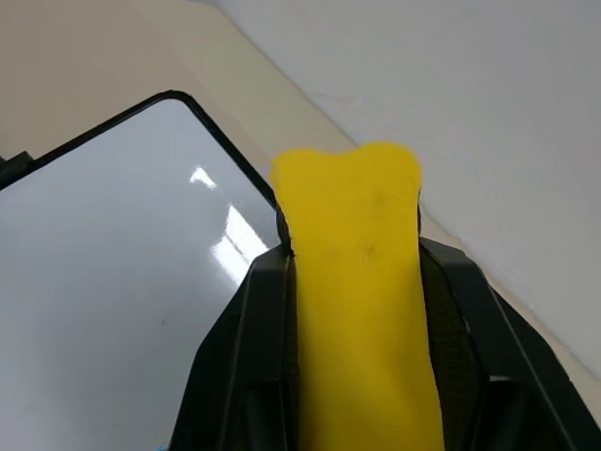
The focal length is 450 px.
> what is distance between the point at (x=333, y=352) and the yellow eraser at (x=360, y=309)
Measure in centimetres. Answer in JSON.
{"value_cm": 1.0}
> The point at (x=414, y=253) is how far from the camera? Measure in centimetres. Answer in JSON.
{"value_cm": 9.1}
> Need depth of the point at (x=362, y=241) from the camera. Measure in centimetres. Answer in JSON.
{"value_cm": 9.2}
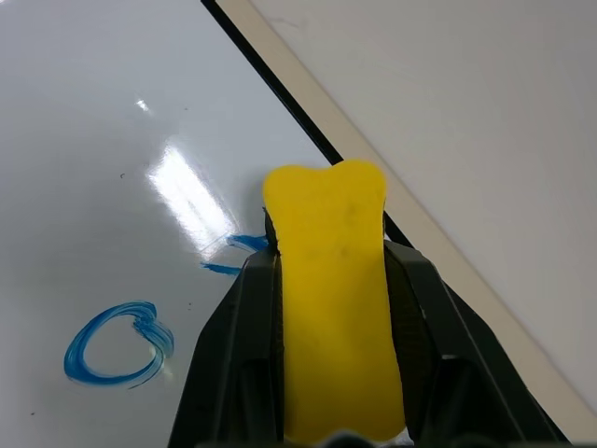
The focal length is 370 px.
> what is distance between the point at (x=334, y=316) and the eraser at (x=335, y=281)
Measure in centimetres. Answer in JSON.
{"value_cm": 0.8}
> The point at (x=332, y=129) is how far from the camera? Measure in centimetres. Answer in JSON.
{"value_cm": 12.3}
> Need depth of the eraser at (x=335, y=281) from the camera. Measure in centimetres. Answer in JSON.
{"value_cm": 8.6}
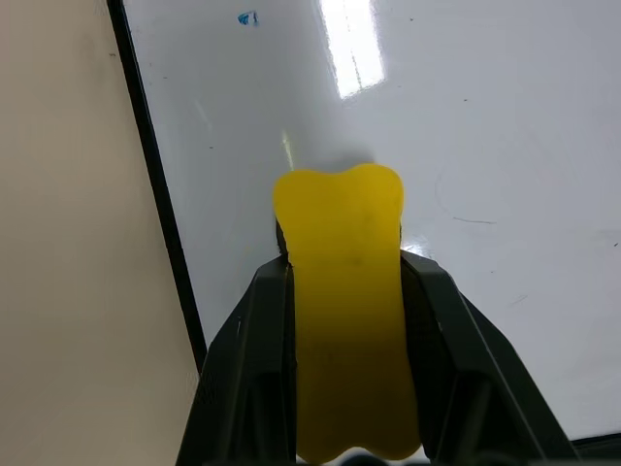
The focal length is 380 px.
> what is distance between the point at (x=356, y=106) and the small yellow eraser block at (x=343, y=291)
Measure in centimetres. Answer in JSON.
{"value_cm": 5.1}
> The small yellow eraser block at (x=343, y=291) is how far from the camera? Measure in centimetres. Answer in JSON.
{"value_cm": 8.2}
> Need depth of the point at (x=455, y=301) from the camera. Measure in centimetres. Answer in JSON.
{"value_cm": 7.2}
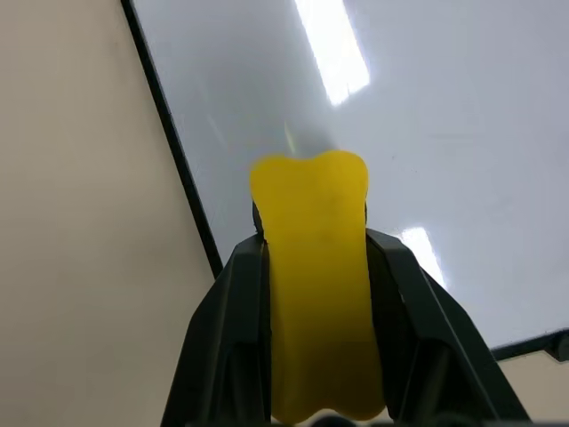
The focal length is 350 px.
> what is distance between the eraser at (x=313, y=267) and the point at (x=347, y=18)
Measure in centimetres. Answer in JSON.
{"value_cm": 8.5}
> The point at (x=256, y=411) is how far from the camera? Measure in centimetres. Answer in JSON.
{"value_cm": 6.4}
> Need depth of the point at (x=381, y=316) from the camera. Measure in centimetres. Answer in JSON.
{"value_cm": 7.2}
